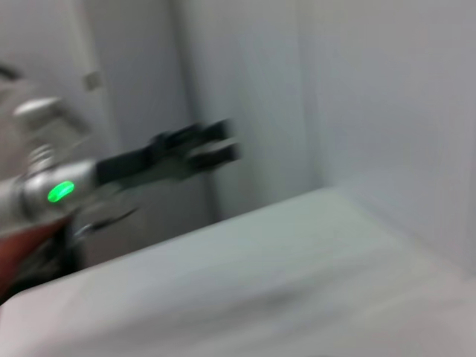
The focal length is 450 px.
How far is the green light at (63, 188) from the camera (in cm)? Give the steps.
Real size ≈ 3.4 cm
Opposite edges: (48, 199), (73, 183)
Apparent size = √((73 − 48)² + (199 − 183)²) = 30 px
Depth = focal length × real size ÷ apparent size = 450 × 3.4 ÷ 30 = 51.0 cm
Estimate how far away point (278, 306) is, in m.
0.604
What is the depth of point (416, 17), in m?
0.535
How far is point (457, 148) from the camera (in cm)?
53.1
